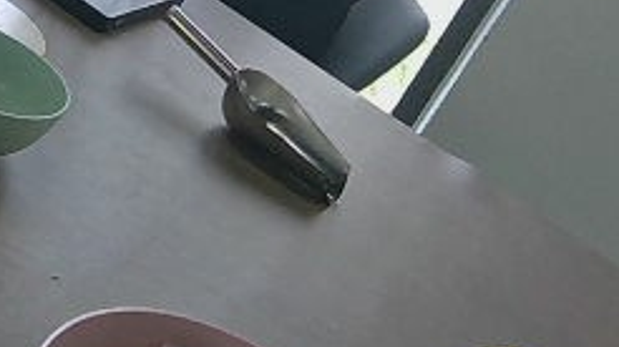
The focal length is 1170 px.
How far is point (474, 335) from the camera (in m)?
0.976
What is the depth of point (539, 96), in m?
2.411
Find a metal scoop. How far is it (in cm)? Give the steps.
Pixel: (262, 111)
Edge pixels: (168, 12), (338, 194)
Apparent size = sqrt((338 - 168)^2 + (194 - 12)^2) = 249 px
Real size: about 23.9 cm
Distance from the camera = focal length * real size / apparent size = 1170 * 23.9 / 249 = 112.3 cm
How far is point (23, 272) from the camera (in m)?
0.724
